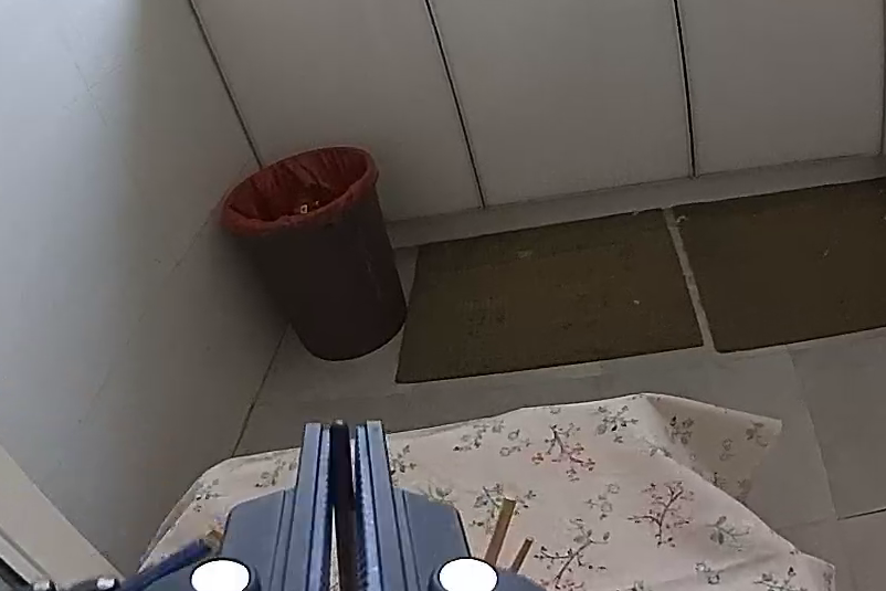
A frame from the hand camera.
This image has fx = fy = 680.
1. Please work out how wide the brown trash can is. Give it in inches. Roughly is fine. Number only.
9
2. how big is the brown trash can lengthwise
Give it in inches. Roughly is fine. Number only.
15
